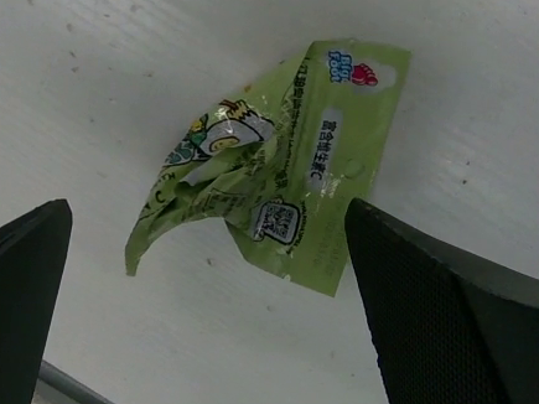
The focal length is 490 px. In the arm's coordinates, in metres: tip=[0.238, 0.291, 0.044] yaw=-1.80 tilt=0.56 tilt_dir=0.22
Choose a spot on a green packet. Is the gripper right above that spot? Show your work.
Green packet: pixel (275, 162)
Spot straight below the gripper: (204, 201)
Error right in the image ≈ 0.020 m
Error up in the image ≈ 0.009 m
Image right, in the arm's axes = (cos(yaw), sin(yaw)) = (cos(-1.80), sin(-1.80)) = (-0.227, -0.974)
Image up, in the arm's axes = (-sin(yaw), cos(yaw)) = (0.974, -0.227)
Move = error right × image right + error up × image up = 0.020 × (-0.227, -0.974) + 0.009 × (0.974, -0.227) = (0.004, -0.022) m
Goal = tip + move = (0.238, 0.291) + (0.004, -0.022) = (0.242, 0.269) m
Distance to move = √(0.004² + (-0.022)²) = 0.022 m
Lined up (within 0.02 m)? 0.022 ≥ 0.02, so no
